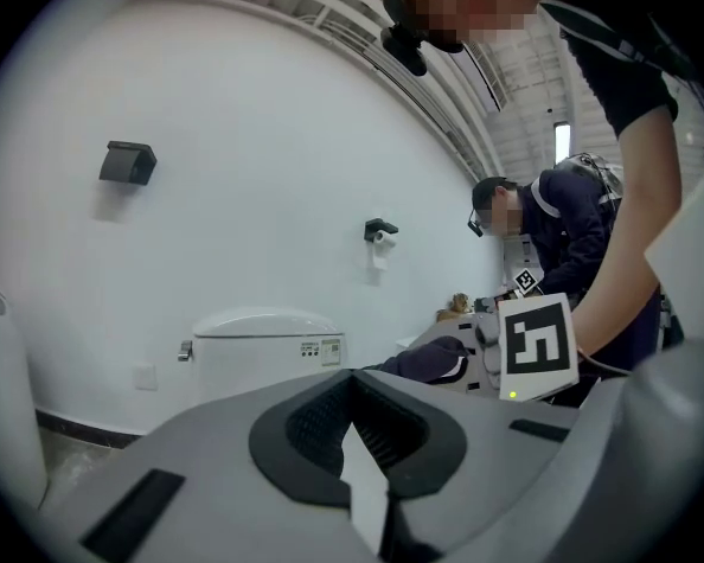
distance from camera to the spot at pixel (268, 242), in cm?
63.1 centimeters
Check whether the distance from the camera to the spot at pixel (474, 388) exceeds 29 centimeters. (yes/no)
no
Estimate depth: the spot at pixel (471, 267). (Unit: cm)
165.4 centimeters
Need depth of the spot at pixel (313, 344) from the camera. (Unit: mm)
418 millimeters
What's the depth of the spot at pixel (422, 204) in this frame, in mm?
1187 millimeters
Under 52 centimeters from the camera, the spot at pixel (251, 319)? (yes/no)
yes
